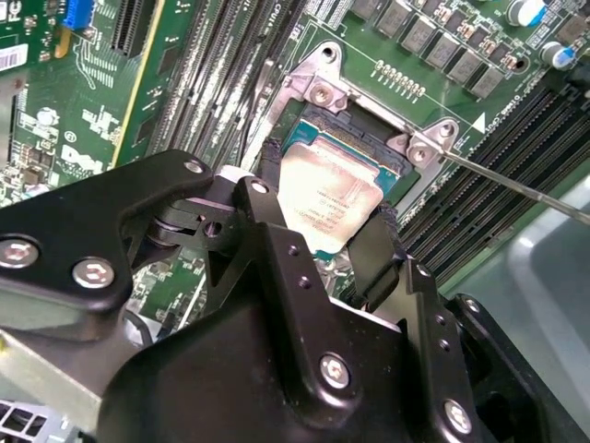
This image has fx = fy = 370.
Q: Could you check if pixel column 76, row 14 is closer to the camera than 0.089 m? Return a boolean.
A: False
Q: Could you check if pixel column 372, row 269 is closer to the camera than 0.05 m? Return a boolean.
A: False
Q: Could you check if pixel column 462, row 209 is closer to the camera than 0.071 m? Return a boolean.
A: False
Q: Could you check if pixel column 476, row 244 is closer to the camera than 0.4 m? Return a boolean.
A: True
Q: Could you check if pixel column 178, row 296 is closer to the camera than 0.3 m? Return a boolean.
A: True
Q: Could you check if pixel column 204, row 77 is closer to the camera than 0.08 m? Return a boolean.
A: False
